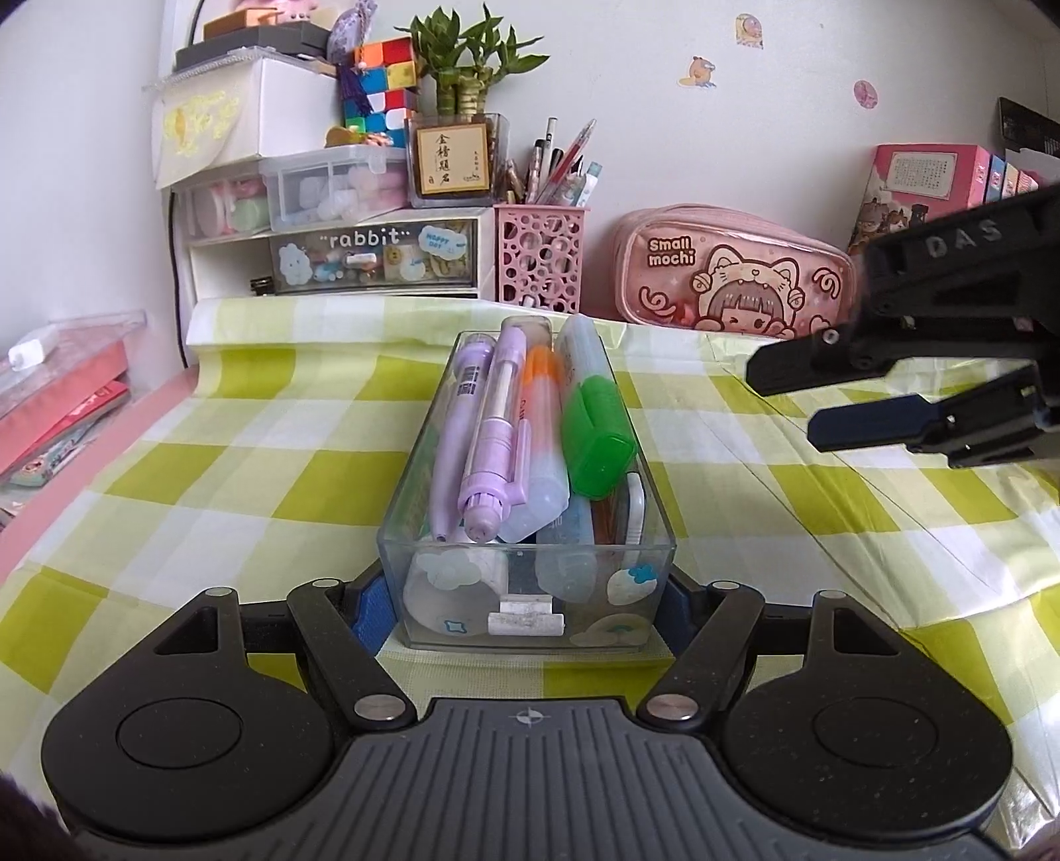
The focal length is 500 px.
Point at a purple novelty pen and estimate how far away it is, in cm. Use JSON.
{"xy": [498, 461], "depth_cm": 12.4}
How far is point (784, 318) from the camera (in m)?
0.367
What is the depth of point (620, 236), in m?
0.374
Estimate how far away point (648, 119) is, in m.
0.365
